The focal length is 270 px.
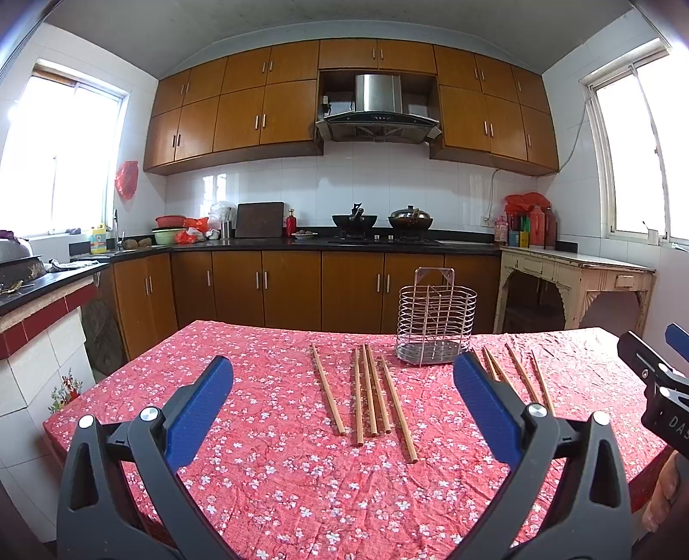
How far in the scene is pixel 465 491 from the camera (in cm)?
18.1

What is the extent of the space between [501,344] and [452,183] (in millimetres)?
1855

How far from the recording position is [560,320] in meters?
1.12

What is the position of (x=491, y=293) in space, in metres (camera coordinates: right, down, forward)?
(0.988, 0.089, 1.584)

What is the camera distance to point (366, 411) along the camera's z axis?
1.092ft

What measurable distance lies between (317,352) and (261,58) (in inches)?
90.11

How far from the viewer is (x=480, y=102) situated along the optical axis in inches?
59.58

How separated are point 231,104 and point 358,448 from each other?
7.447 ft

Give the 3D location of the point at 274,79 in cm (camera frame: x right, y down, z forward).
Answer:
(-53.1, -154.0, 157.1)

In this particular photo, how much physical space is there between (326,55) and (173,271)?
203.4cm

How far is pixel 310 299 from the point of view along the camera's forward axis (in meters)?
1.66

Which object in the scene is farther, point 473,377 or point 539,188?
point 539,188

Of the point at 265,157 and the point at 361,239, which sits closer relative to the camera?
the point at 361,239

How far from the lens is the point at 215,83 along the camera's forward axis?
1583 millimetres

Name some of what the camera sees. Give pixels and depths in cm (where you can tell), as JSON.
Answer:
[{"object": "red flowered cloth", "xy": [280, 474], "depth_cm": 21.5}, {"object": "wire utensil holder", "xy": [437, 318]}, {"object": "cream side table", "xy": [577, 280]}]

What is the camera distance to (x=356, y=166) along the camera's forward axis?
80.41 inches

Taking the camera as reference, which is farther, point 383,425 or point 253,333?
point 253,333

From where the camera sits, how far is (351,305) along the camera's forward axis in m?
1.66
